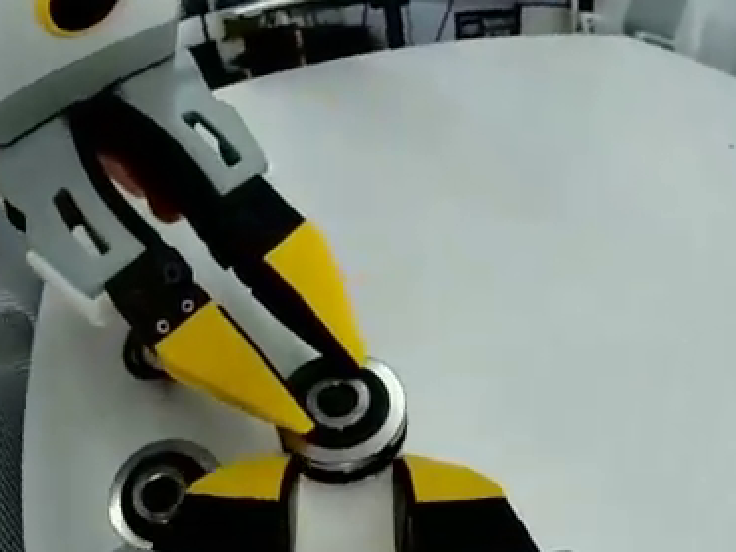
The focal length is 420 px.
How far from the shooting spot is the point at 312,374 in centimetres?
13.5

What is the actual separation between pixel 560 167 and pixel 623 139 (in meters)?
0.107

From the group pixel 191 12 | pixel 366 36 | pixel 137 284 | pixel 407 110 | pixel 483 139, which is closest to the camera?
pixel 137 284

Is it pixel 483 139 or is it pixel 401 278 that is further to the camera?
pixel 483 139

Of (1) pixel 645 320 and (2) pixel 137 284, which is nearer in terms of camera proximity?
(2) pixel 137 284

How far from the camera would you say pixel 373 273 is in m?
0.201

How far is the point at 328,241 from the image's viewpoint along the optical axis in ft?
0.728

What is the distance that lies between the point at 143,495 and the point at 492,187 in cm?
24.5

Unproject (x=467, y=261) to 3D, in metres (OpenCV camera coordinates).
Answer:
(0.049, -0.007, 0.203)

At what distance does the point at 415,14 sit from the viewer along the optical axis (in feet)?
5.739

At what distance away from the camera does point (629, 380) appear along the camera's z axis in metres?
0.142

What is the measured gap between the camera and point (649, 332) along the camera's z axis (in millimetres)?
157

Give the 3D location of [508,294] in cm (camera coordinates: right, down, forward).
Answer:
(6.4, 0.9, 18.4)

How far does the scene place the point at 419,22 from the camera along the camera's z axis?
5.798 ft

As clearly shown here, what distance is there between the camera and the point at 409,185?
262mm

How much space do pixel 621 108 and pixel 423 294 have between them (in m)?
0.366

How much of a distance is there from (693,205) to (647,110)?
0.720ft

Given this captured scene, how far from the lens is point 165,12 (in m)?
0.100

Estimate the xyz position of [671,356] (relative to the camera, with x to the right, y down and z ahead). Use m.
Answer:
(0.132, 0.037, 0.146)

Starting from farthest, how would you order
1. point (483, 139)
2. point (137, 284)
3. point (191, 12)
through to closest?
point (191, 12), point (483, 139), point (137, 284)

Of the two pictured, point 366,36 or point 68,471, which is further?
point 366,36

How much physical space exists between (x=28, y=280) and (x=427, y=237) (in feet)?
0.873

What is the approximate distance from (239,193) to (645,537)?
0.576 ft
